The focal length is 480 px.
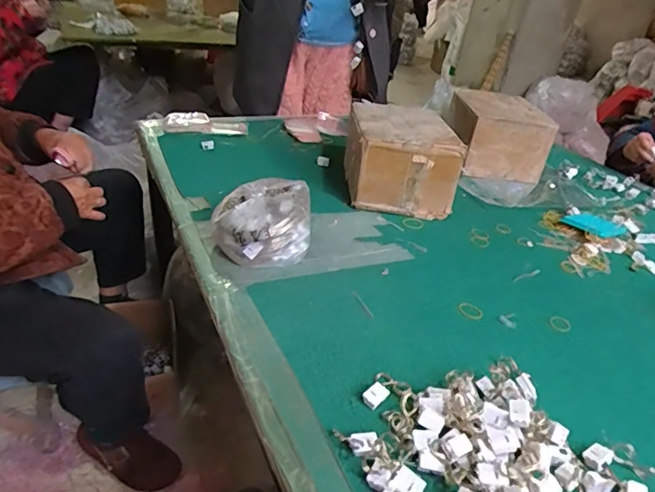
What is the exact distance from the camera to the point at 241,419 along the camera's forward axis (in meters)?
1.224

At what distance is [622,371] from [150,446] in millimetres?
896

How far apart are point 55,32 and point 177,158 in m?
1.752

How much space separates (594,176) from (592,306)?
2.117ft

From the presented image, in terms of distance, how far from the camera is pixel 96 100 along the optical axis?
98.57 inches

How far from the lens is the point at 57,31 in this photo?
7.859ft

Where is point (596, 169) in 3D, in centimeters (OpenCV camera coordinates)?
(74.3, -21.1, 132.7)

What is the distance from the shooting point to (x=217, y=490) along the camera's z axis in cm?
106.4

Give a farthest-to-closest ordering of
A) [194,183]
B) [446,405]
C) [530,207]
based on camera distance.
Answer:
1. [194,183]
2. [530,207]
3. [446,405]

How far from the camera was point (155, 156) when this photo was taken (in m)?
1.104

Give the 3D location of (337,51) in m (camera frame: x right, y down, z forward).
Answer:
(0.030, -0.565, 1.397)

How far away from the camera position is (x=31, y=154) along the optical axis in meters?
1.036

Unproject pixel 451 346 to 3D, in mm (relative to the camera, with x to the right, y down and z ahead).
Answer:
(167, 136, 648)

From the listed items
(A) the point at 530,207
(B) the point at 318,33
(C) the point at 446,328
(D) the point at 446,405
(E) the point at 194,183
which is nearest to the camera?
(D) the point at 446,405

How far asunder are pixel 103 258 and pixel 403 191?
0.795m

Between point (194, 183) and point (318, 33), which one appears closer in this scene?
point (194, 183)

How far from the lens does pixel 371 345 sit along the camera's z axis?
630mm

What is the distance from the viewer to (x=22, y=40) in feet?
7.056

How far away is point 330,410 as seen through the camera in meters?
0.531

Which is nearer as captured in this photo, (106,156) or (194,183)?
(194,183)

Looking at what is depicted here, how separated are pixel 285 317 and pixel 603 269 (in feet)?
1.983

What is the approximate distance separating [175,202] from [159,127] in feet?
1.360

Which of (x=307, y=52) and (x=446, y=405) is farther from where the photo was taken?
(x=307, y=52)
